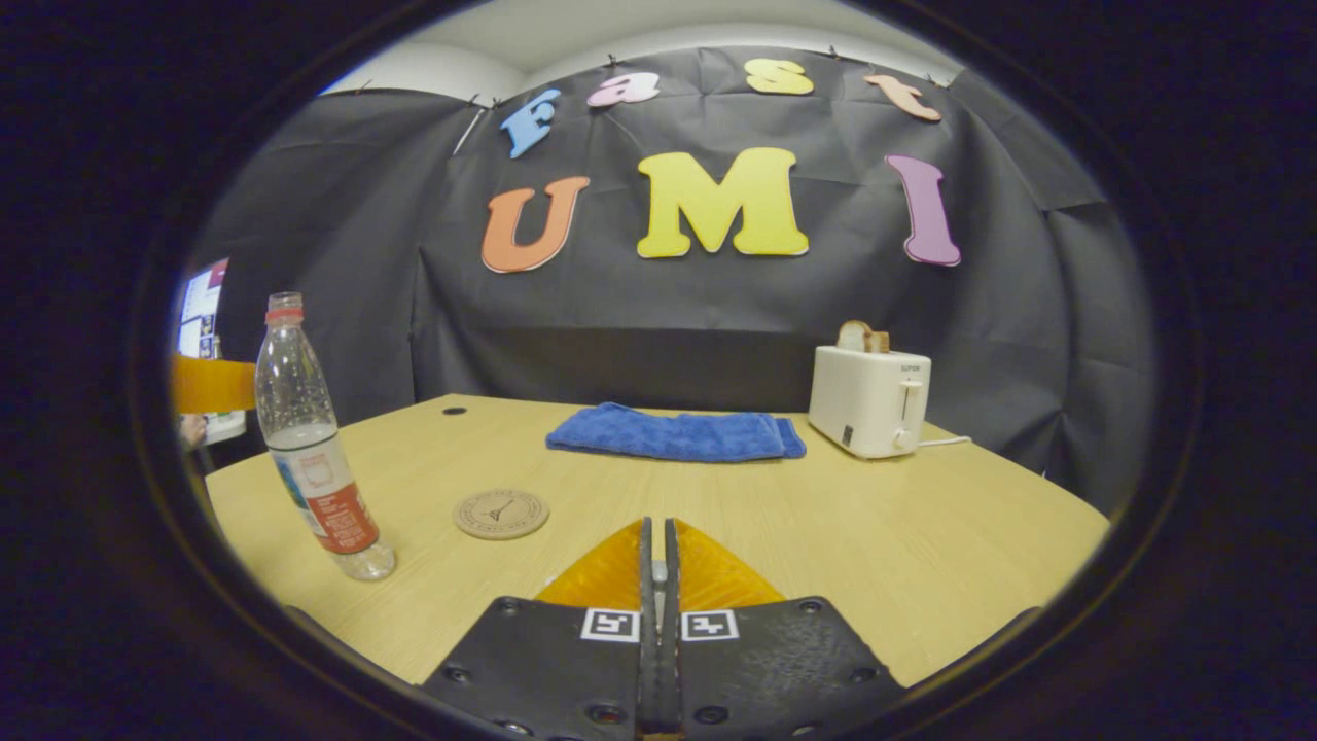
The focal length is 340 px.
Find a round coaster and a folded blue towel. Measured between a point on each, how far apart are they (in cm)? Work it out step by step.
Round coaster: at (501, 513), depth ≈ 27.3 cm
Folded blue towel: at (674, 432), depth ≈ 49.9 cm
Difference in the image plane ≈ 18.2 cm
Depth difference = 49.9 − 27.3 = 22.6 cm
Total distance = √(difference in the image plane² + depth difference²) = √(18.2² + 22.6²) = 29.0 cm
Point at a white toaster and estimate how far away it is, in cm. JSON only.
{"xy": [869, 401], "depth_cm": 39.5}
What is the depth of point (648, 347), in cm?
72.0
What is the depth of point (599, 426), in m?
0.508
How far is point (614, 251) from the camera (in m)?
0.694
